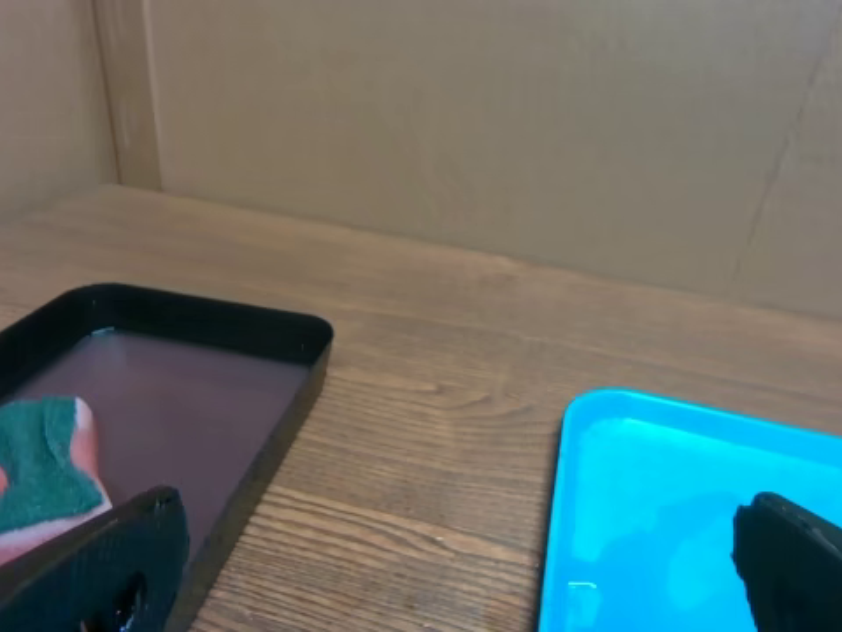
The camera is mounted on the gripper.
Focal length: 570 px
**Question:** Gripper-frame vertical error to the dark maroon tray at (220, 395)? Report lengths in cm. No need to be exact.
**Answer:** Down 13 cm.

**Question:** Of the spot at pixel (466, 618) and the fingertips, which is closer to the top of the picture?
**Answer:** The fingertips.

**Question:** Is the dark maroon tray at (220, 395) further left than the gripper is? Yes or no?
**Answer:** Yes.

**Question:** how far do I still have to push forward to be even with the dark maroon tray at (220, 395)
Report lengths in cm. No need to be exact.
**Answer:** Approx. 23 cm.

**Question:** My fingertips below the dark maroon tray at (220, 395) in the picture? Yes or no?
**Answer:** Yes.

